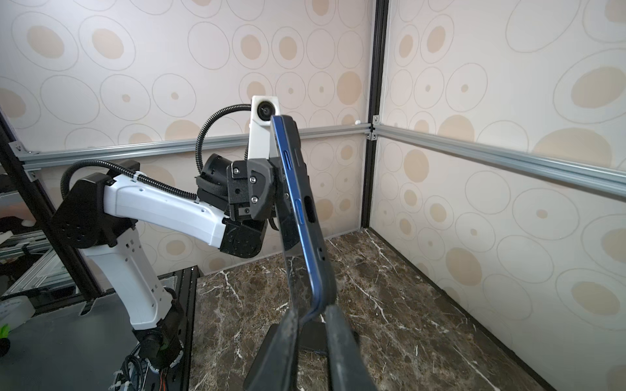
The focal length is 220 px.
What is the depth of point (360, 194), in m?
1.00
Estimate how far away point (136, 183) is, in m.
0.34
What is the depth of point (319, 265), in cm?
11.9
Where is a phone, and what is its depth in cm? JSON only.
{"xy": [296, 213], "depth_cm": 13.6}
